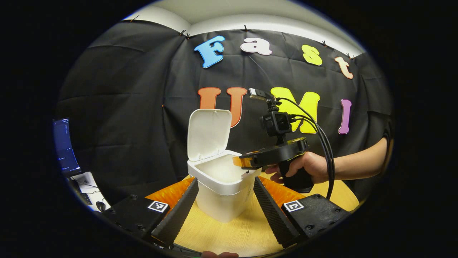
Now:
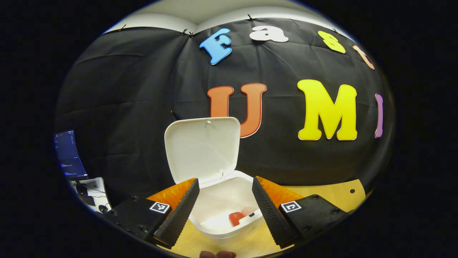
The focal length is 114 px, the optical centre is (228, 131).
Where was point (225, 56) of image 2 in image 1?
[217, 62]
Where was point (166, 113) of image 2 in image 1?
[157, 107]
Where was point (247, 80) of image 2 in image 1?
[232, 84]
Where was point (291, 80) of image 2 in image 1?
[267, 87]
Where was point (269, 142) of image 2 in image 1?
[247, 133]
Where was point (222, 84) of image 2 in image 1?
[211, 85]
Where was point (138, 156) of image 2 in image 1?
[130, 146]
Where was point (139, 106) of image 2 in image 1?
[135, 98]
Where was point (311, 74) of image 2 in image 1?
[283, 83]
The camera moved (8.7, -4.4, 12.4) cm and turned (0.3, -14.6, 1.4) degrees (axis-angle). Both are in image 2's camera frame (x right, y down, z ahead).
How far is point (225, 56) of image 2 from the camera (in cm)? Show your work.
In image 1: (217, 62)
Lens distortion: too large to triangulate
Depth by eye ≈ 52.5 cm
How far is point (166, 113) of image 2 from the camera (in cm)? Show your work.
In image 1: (157, 107)
Lens distortion: too large to triangulate
Depth by eye ≈ 64.5 cm
